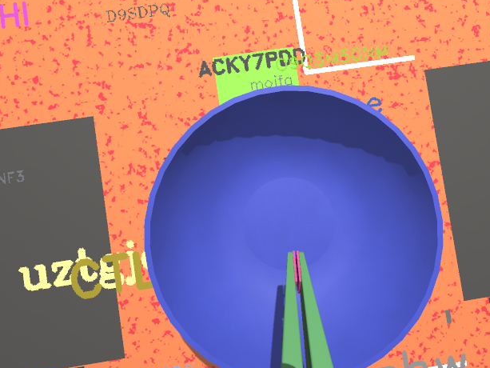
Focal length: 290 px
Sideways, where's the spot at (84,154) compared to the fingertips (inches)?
It comes to 5.5 in left.
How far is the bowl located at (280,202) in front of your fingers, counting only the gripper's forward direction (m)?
Close to 0.052 m.
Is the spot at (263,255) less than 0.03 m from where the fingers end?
No.
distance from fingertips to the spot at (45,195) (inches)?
Roughly 6.9 in.
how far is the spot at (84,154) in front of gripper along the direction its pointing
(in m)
Still 0.075 m.
